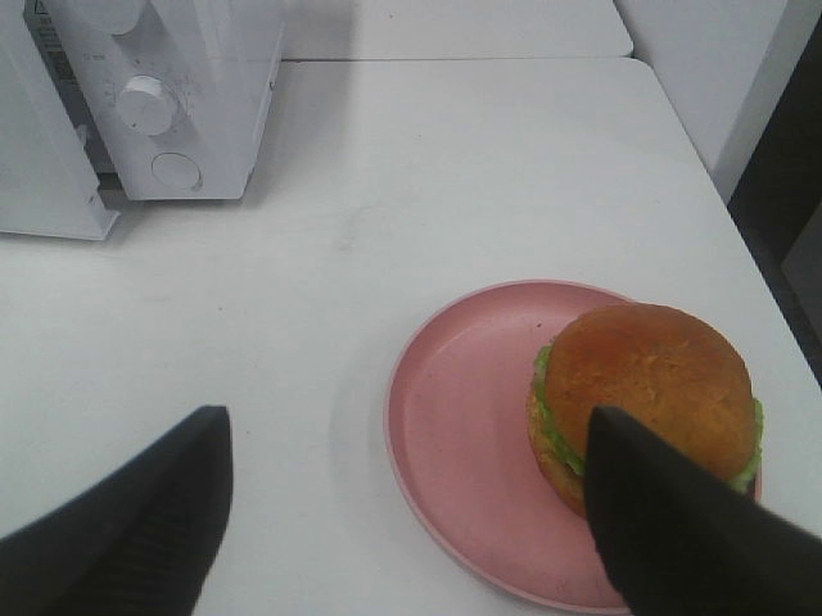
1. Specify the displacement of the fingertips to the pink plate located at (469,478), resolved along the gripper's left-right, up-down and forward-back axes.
right by 37 mm, then down by 163 mm, then forward by 201 mm
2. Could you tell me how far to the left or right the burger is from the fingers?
right by 115 mm
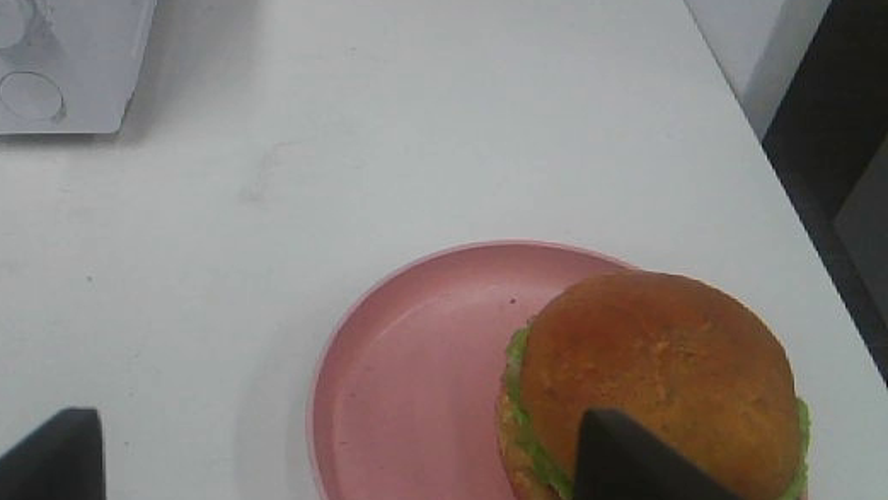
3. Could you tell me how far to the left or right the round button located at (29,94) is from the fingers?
left by 174 mm
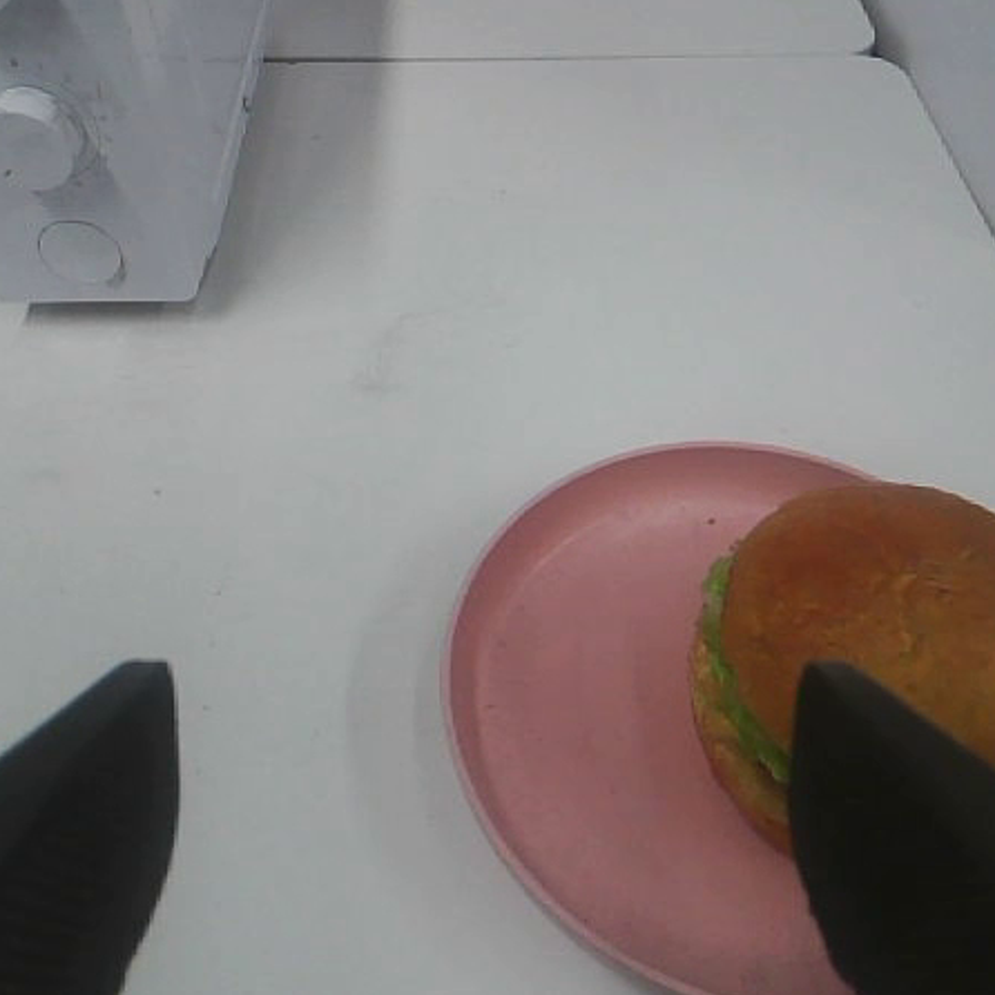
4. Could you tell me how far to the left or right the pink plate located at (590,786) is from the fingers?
right by 37 mm
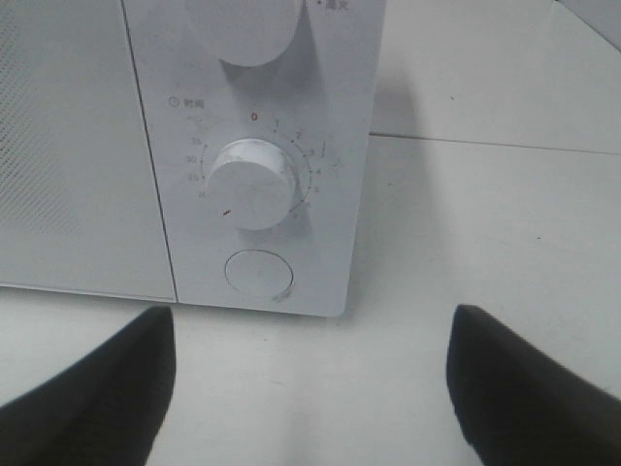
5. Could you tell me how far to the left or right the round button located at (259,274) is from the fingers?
left by 24 mm
